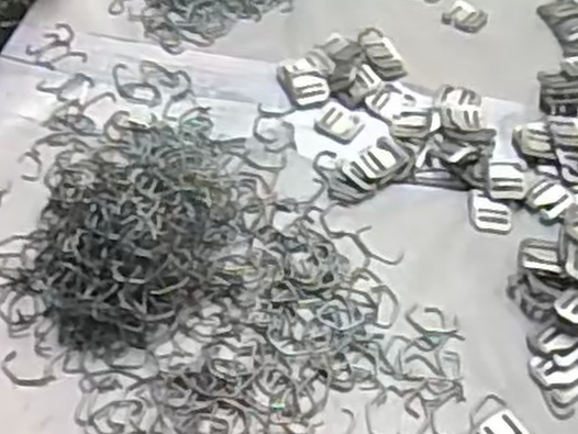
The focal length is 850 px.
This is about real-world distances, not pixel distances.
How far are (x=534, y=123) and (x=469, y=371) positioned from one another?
222 mm

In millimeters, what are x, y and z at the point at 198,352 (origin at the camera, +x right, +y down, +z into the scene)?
(-57, 84, 540)

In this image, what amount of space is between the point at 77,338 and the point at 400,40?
37.8 cm

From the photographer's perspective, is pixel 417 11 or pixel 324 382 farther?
pixel 417 11

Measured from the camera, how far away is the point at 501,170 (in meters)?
0.620

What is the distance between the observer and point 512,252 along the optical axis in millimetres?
584

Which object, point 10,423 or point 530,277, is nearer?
point 10,423

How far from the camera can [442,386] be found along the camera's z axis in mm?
524

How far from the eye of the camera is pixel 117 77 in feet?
2.324

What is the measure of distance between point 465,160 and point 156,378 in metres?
0.273

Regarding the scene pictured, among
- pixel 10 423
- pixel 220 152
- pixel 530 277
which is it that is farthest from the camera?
pixel 220 152

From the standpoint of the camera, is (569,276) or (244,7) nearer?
(569,276)

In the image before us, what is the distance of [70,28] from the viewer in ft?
2.466

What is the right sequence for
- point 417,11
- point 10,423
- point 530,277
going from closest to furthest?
point 10,423 → point 530,277 → point 417,11

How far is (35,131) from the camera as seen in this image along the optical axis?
2.203ft

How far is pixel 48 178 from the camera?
24.95 inches

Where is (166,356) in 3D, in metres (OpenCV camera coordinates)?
(-0.076, 0.087, 0.539)

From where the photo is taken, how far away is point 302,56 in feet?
2.365

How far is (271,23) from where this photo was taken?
0.753 metres

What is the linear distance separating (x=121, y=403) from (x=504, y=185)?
30.2cm

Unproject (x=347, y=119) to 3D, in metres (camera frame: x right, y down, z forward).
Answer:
(0.046, -0.077, 0.667)

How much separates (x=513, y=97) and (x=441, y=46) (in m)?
0.085

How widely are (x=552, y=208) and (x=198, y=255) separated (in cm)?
25.2
